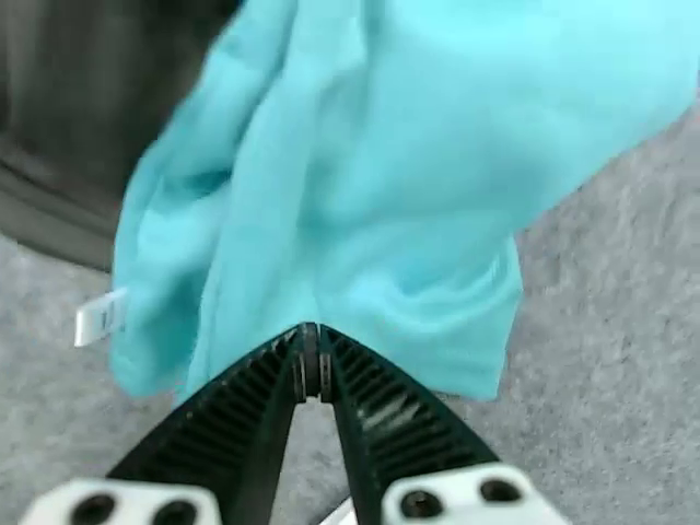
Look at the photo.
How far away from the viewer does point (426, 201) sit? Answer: 16.2 cm.
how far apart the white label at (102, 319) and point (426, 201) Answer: 11.2 cm.
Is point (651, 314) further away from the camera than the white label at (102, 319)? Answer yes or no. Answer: Yes.
